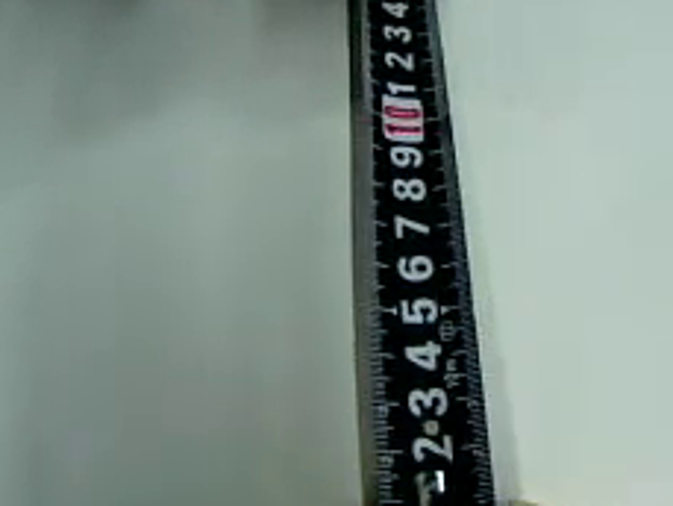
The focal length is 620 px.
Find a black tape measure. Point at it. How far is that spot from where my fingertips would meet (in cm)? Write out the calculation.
Where the fingertips would meet: pixel (437, 501), depth ≈ 12.5 cm
Black tape measure: pixel (427, 419), depth ≈ 12.2 cm
Forward = object depth - fingertip depth = 12.2 - 12.5 = -0.3 cm
Right of the fingertips ≈ -0.2 cm
Down from the fingertips ≈ -2.1 cm
Total distance = √(forward² + right² + down²) = √((-0.3)² + (-0.2)² + (-2.1)²) = 2.1 cm
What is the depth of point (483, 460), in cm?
11.9
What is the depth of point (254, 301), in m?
0.15
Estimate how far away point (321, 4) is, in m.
0.19
